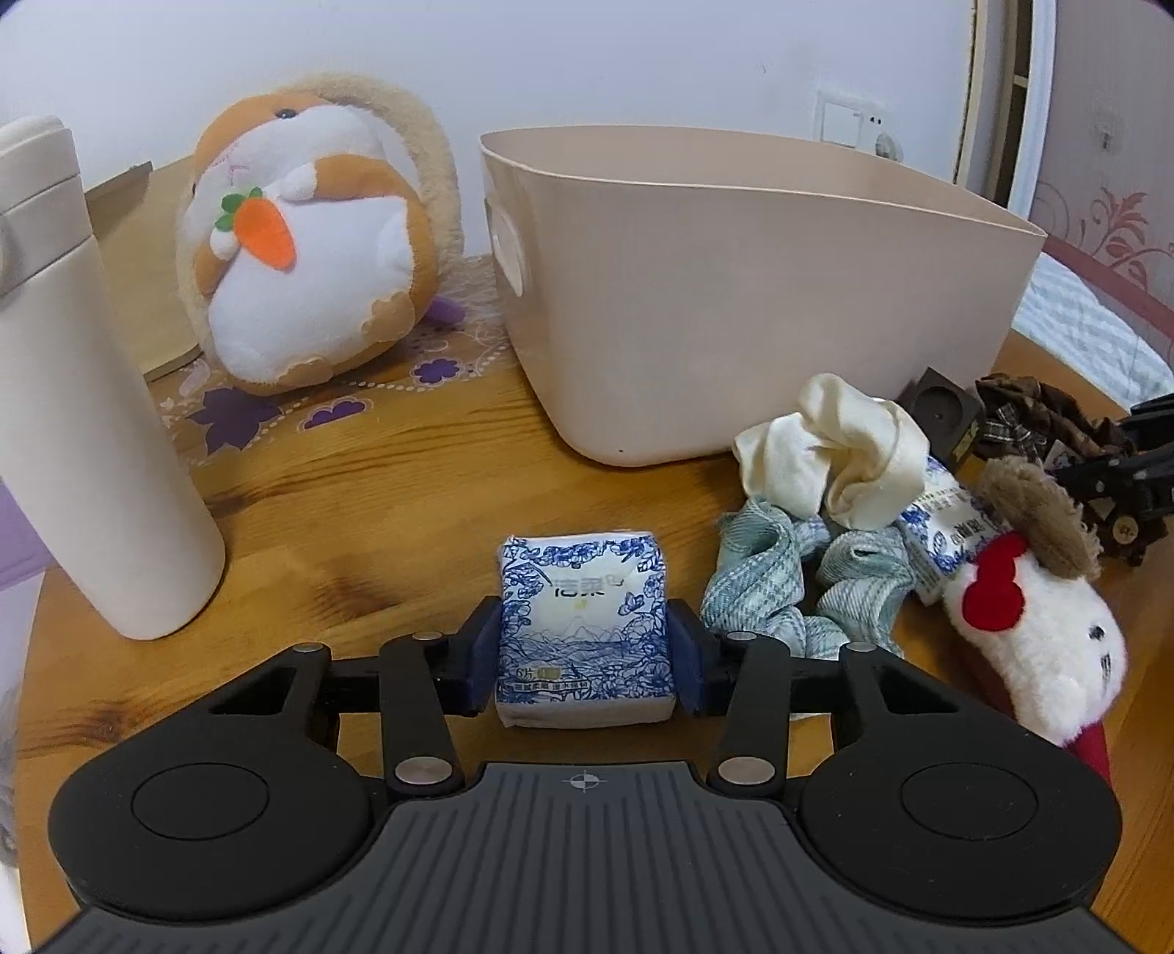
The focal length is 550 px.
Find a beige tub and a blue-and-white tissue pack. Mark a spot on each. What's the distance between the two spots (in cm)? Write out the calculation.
Beige tub: pixel (679, 276), depth ≈ 15.8 cm
Blue-and-white tissue pack: pixel (585, 641), depth ≈ 13.1 cm
Offset across the image ≈ 10.6 cm
Depth offset = 15.8 - 13.1 = 2.7 cm
Straight-line distance = √(offset across the image² + depth offset²) = √(10.6² + 2.7²) = 10.9 cm
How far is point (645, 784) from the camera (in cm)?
6.0
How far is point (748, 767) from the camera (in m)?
0.06
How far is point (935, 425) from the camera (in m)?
0.21
